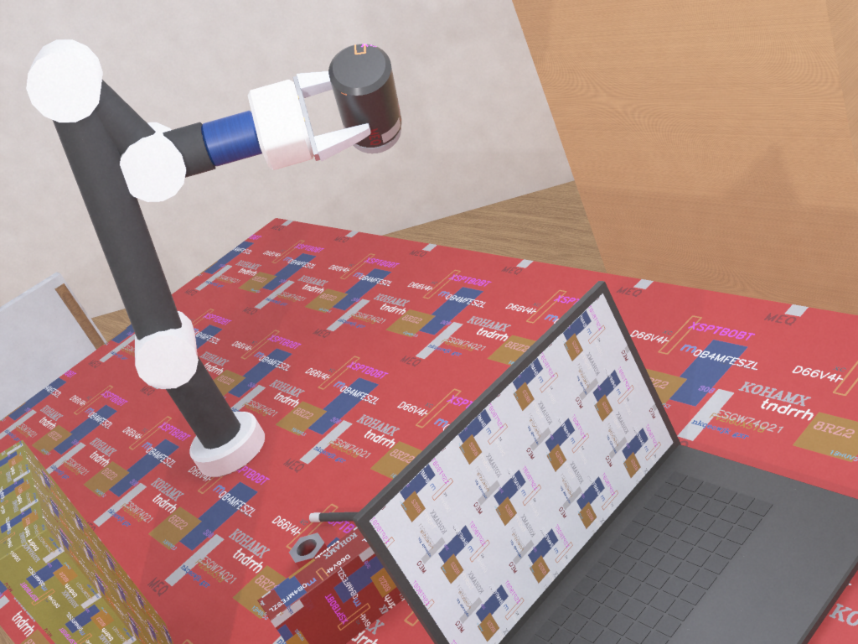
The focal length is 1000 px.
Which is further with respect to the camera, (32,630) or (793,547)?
(32,630)

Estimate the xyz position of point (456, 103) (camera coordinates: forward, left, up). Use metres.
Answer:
(3.738, -0.102, 0.816)

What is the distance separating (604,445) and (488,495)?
148 mm

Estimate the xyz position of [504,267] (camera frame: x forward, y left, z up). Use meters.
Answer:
(1.514, -0.115, 0.083)

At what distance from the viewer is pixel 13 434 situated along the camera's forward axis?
1692mm

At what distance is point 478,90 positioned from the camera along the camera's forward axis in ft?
12.124

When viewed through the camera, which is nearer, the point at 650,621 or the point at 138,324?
the point at 650,621

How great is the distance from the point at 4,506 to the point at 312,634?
314mm

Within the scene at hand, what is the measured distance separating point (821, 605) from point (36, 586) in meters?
0.660

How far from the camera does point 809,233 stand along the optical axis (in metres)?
2.084

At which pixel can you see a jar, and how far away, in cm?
(367, 95), 115.2 cm

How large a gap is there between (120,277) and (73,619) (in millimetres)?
461

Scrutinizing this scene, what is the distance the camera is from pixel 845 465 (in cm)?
94.9

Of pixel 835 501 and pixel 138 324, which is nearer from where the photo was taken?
pixel 835 501

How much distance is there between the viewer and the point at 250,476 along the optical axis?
1318 millimetres

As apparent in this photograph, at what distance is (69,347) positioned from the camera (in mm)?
2651

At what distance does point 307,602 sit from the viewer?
3.180ft

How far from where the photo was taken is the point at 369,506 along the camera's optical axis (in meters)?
0.820
